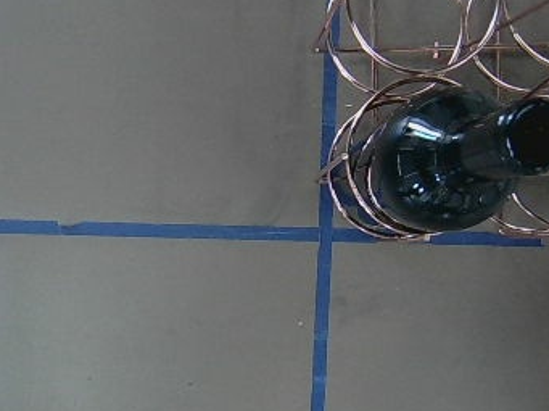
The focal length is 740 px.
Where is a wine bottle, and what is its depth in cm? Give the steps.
Position in the image: (448, 158)
Edges: (420, 95), (505, 198)
Apparent span = √((505 − 420)² + (198 − 95)²) = 134 px
Real span ≈ 6.5 cm
Distance from the camera = focal length × real span / apparent span = 740 × 6.5 / 134 = 35.9 cm
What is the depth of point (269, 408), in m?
0.54
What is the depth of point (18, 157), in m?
0.52
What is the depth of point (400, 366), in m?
0.54
